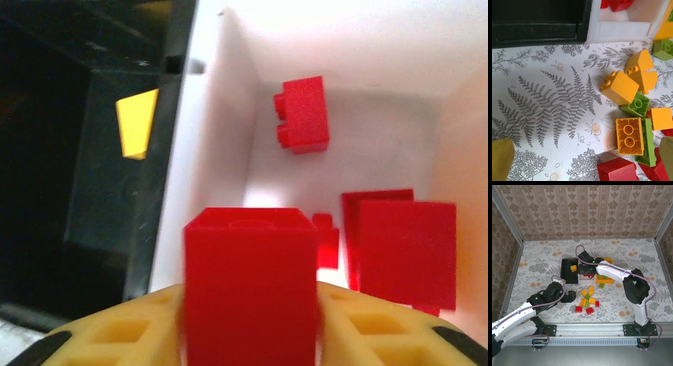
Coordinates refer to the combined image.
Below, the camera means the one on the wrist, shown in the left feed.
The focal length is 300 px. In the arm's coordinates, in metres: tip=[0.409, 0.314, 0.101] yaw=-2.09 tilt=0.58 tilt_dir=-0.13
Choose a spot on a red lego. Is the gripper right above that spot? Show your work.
Red lego: at (250, 282)
Spot straight below the gripper: (249, 296)
Error right in the picture ≈ 0.006 m
Error up in the picture ≈ 0.010 m
Picture right, in the arm's axes = (cos(yaw), sin(yaw)) = (cos(-2.09), sin(-2.09)) = (-0.496, -0.868)
Picture up, in the arm's axes = (-sin(yaw), cos(yaw)) = (0.868, -0.496)
Move = error right × picture right + error up × picture up = 0.006 × (-0.496, -0.868) + 0.010 × (0.868, -0.496) = (0.006, -0.010) m
Goal = tip + move = (0.409, 0.314) + (0.006, -0.010) = (0.415, 0.304) m
Length of the move = √(0.006² + (-0.010)²) = 0.012 m
Lined up (within 0.02 m)? 0.012 < 0.02, so yes
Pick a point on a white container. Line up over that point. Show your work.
White container: at (221, 137)
Spot straight below the gripper: (249, 296)
Error right in the picture ≈ -0.015 m
Error up in the picture ≈ 0.056 m
Picture right, in the arm's axes = (cos(yaw), sin(yaw)) = (cos(-2.09), sin(-2.09)) = (-0.496, -0.868)
Picture up, in the arm's axes = (-sin(yaw), cos(yaw)) = (0.868, -0.496)
Move = error right × picture right + error up × picture up = -0.015 × (-0.496, -0.868) + 0.056 × (0.868, -0.496) = (0.056, -0.015) m
Goal = tip + move = (0.409, 0.314) + (0.056, -0.015) = (0.465, 0.299) m
Length of the move = √(0.056² + (-0.015)²) = 0.058 m
Lined up before the move (within 0.02 m)? 0.058 ≥ 0.02, so no
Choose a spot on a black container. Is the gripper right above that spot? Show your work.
Black container: at (77, 152)
Spot straight below the gripper: (249, 296)
Error right in the picture ≈ -0.137 m
Error up in the picture ≈ 0.069 m
Picture right, in the arm's axes = (cos(yaw), sin(yaw)) = (cos(-2.09), sin(-2.09)) = (-0.496, -0.868)
Picture up, in the arm's axes = (-sin(yaw), cos(yaw)) = (0.868, -0.496)
Move = error right × picture right + error up × picture up = -0.137 × (-0.496, -0.868) + 0.069 × (0.868, -0.496) = (0.128, 0.085) m
Goal = tip + move = (0.409, 0.314) + (0.128, 0.085) = (0.537, 0.399) m
Length of the move = √(0.128² + 0.085²) = 0.154 m
Lined up (within 0.02 m)? 0.154 ≥ 0.02, so no
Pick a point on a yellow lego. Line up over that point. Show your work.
Yellow lego: at (137, 122)
Spot straight below the gripper: (249, 296)
Error right in the picture ≈ -0.071 m
Error up in the picture ≈ 0.076 m
Picture right, in the arm's axes = (cos(yaw), sin(yaw)) = (cos(-2.09), sin(-2.09)) = (-0.496, -0.868)
Picture up, in the arm's axes = (-sin(yaw), cos(yaw)) = (0.868, -0.496)
Move = error right × picture right + error up × picture up = -0.071 × (-0.496, -0.868) + 0.076 × (0.868, -0.496) = (0.101, 0.024) m
Goal = tip + move = (0.409, 0.314) + (0.101, 0.024) = (0.510, 0.338) m
Length of the move = √(0.101² + 0.024²) = 0.104 m
Lined up before the move (within 0.02 m)? 0.104 ≥ 0.02, so no
